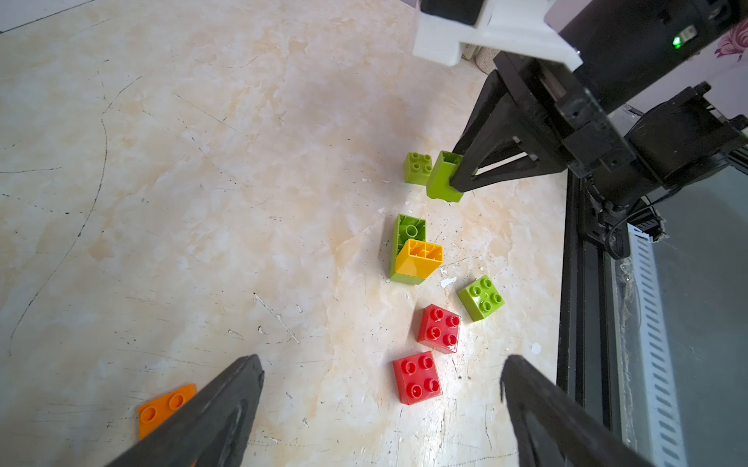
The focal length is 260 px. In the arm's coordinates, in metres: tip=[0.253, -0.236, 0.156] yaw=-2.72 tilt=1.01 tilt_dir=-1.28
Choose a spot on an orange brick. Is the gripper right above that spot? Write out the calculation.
Orange brick: pixel (159, 409)
Where the gripper would land: (342, 380)
Offset right in the picture ≈ -0.125 m
Offset up in the picture ≈ -0.017 m
Picture right, in the arm's axes = (cos(yaw), sin(yaw)) = (cos(-2.72), sin(-2.72)) = (-0.912, -0.409)
Picture up, in the arm's axes = (-sin(yaw), cos(yaw)) = (0.409, -0.912)
Move = offset right × picture right + offset up × picture up = -0.125 × (-0.912, -0.409) + (-0.017) × (0.409, -0.912) = (0.107, 0.067) m
Goal = tip + move = (0.253, -0.236) + (0.107, 0.067) = (0.360, -0.169) m
Length of the move = √(0.107² + 0.067²) = 0.126 m
Lined up (within 0.02 m)? 0.126 ≥ 0.02, so no
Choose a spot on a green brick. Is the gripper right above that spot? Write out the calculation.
Green brick: pixel (481, 300)
Where the gripper would land: (342, 380)
Offset right in the picture ≈ 0.133 m
Offset up in the picture ≈ 0.064 m
Picture right, in the arm's axes = (cos(yaw), sin(yaw)) = (cos(-2.72), sin(-2.72)) = (-0.912, -0.409)
Picture up, in the arm's axes = (-sin(yaw), cos(yaw)) = (0.409, -0.912)
Move = offset right × picture right + offset up × picture up = 0.133 × (-0.912, -0.409) + 0.064 × (0.409, -0.912) = (-0.095, -0.113) m
Goal = tip + move = (0.253, -0.236) + (-0.095, -0.113) = (0.158, -0.349) m
Length of the move = √((-0.095)² + (-0.113)²) = 0.148 m
Lined up (within 0.02 m)? 0.148 ≥ 0.02, so no
